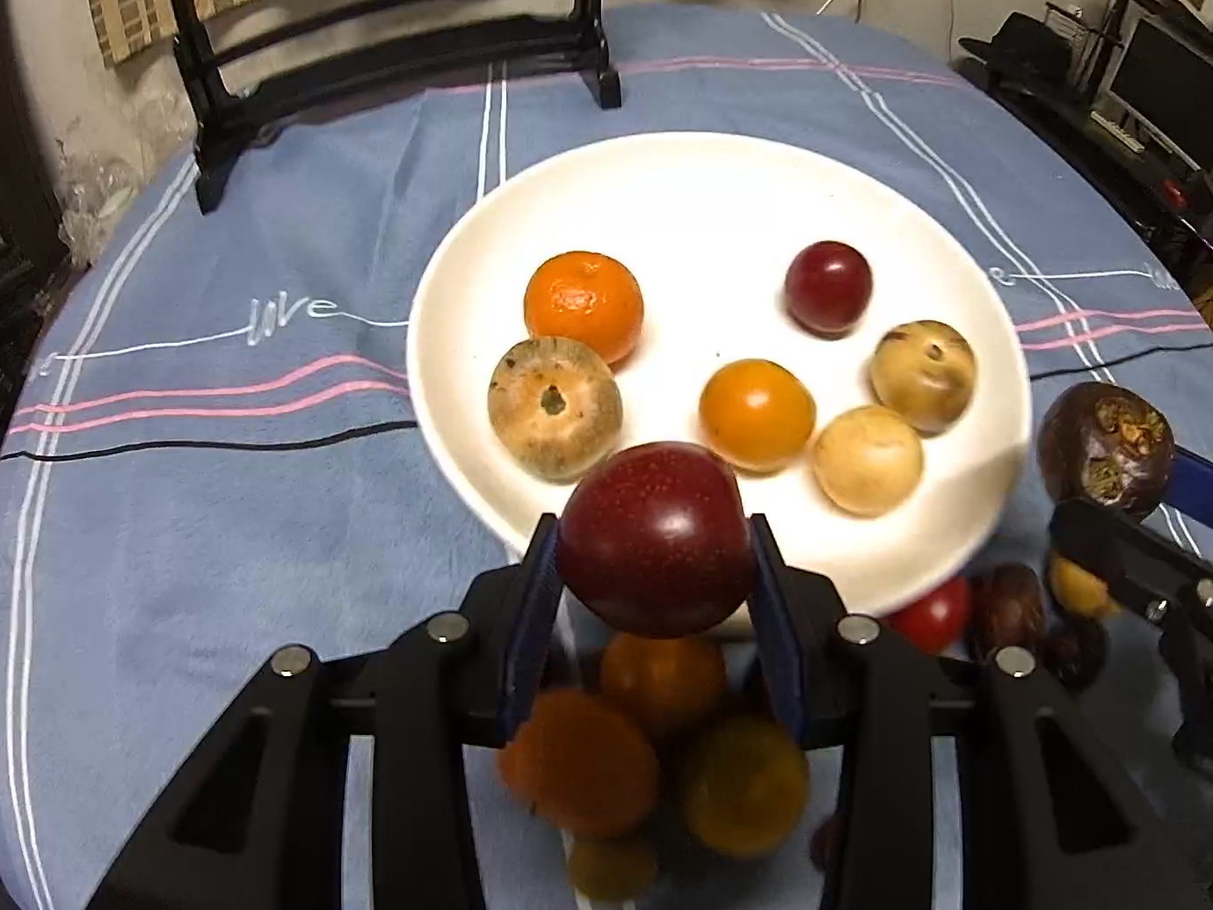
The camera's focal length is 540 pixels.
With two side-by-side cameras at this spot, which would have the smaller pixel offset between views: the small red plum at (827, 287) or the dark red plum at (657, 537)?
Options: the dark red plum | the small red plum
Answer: the small red plum
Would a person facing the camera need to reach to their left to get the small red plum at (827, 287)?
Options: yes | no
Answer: yes
